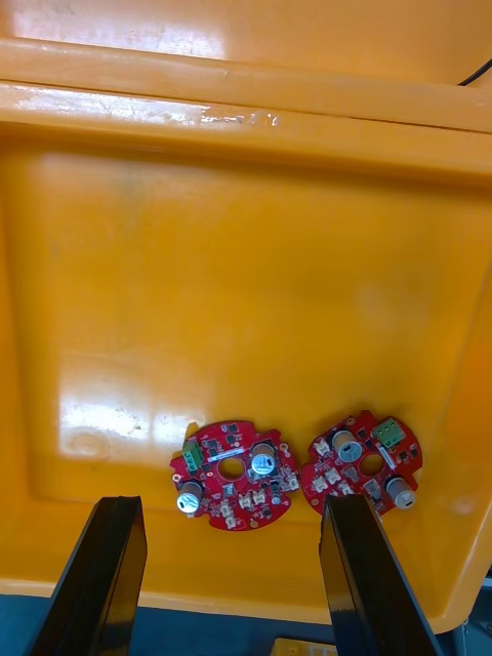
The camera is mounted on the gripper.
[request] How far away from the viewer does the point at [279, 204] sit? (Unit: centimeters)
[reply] 23.6 cm.
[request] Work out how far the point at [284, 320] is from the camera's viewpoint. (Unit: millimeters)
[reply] 261 mm.
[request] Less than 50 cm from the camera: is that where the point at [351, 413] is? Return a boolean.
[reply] True
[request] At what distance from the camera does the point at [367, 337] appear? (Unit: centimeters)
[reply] 26.4 cm.
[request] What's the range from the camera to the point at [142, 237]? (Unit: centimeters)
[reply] 24.5 cm.
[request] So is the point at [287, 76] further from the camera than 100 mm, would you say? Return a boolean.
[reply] True
